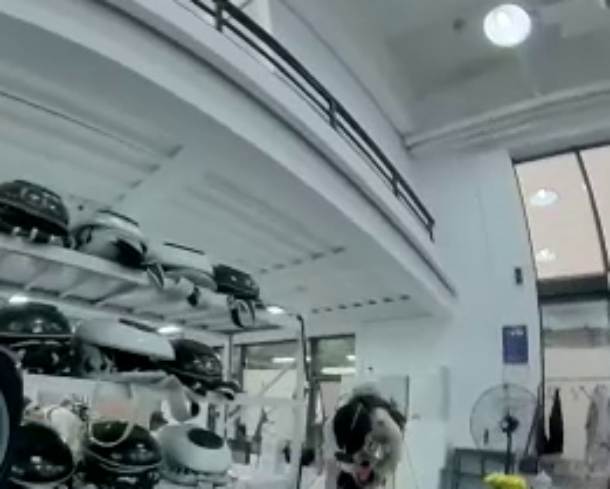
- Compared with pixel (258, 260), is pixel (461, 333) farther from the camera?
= yes
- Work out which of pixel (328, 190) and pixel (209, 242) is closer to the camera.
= pixel (328, 190)
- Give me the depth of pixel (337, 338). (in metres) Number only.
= 5.93
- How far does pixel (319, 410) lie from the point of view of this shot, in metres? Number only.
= 5.56
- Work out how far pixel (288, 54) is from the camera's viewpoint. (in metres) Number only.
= 2.92
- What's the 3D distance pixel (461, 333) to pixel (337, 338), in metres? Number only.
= 2.03
